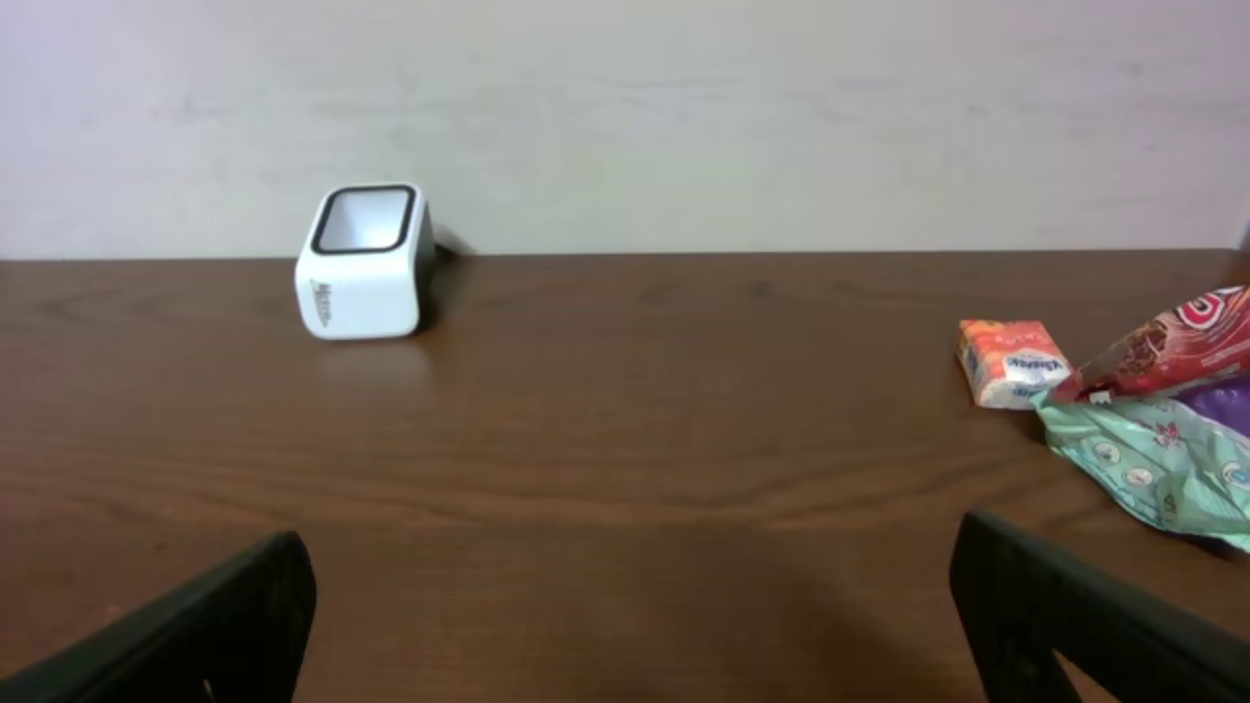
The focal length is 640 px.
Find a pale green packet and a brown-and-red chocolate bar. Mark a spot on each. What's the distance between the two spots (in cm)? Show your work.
Pale green packet: pixel (1165, 457), depth ≈ 31.1 cm
Brown-and-red chocolate bar: pixel (1192, 344), depth ≈ 31.7 cm
Offset across the image ≈ 5.9 cm
Depth offset = 31.7 − 31.1 = 0.6 cm
Total distance = √(offset across the image² + depth offset²) = √(5.9² + 0.6²) = 5.9 cm
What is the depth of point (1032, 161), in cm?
56.2
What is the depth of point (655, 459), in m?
0.366
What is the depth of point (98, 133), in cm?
57.9
